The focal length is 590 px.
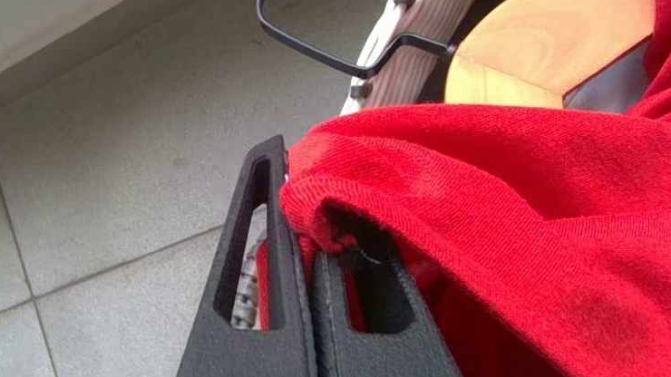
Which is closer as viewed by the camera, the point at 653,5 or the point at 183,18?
the point at 653,5

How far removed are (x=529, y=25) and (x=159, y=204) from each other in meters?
0.495

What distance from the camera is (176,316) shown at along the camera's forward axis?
649mm

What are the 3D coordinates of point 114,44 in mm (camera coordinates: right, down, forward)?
(-252, -165, 640)

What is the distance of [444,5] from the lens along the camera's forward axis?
259mm

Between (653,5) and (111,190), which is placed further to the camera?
(111,190)

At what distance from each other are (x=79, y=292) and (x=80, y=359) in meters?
0.083

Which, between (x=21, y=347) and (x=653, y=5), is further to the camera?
(x=21, y=347)

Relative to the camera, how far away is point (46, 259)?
67.2 cm

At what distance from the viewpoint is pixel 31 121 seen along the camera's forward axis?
668 mm

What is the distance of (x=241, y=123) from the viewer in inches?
25.22

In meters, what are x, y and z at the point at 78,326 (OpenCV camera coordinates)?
(-0.307, 0.166, 0.668)

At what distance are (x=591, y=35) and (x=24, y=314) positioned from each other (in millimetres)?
691

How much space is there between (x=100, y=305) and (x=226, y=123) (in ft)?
0.860

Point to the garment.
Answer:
(569, 227)

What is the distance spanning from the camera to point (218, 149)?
647 millimetres

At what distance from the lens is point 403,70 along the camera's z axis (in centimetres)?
26.7

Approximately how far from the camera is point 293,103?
630mm
